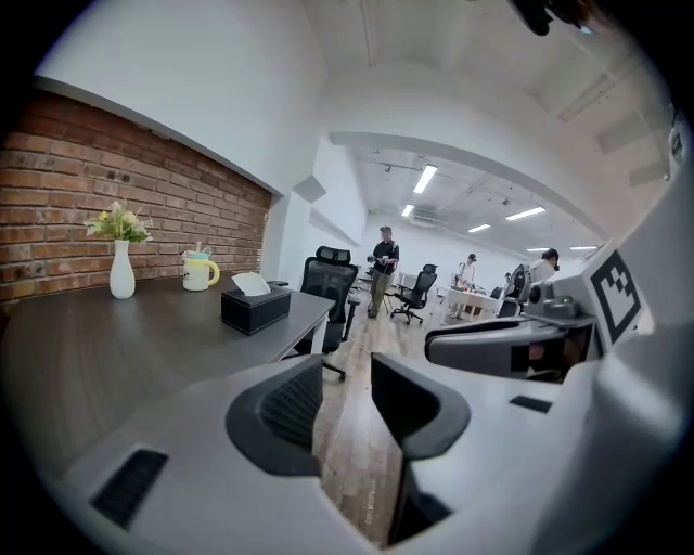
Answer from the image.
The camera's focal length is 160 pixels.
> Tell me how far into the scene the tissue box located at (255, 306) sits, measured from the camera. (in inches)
16.1
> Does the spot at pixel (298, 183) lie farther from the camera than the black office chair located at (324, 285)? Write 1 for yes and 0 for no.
0
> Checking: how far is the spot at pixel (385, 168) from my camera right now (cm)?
317.2
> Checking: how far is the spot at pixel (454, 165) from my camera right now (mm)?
2487
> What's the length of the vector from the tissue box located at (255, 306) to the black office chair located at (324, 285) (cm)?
111.4
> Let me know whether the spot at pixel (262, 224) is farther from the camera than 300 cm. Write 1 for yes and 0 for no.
0
